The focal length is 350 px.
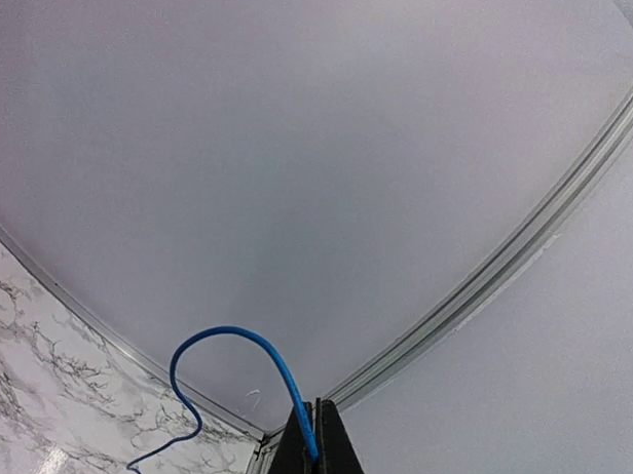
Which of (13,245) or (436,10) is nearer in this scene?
(436,10)

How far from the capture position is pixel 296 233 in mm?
465

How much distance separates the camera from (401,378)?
1.618 feet

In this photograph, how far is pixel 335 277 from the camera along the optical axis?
485mm

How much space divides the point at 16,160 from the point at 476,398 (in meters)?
0.799

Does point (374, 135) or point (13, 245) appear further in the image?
point (13, 245)

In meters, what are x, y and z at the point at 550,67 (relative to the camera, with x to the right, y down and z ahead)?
(0.291, -0.210, 0.339)

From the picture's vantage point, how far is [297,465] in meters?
0.062

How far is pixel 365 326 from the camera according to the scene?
51.3 centimetres

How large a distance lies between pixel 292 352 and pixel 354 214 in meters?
0.251

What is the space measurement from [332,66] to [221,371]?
522 millimetres

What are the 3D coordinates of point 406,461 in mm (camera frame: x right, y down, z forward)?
(109, 269, 358)

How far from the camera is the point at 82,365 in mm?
488

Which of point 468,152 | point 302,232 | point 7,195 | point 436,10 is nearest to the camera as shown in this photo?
point 436,10

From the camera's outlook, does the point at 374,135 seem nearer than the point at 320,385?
Yes

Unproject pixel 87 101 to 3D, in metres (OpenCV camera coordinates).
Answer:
(-0.335, -0.200, 0.419)

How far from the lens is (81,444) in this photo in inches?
15.26

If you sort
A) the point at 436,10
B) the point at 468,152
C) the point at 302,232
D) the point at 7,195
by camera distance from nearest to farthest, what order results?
the point at 436,10 < the point at 468,152 < the point at 302,232 < the point at 7,195

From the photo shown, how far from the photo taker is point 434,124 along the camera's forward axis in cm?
39.0

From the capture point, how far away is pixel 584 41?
12.39 inches

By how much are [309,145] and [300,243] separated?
0.430ft

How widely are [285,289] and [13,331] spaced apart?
47.6 cm

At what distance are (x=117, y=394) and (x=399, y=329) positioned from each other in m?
0.479
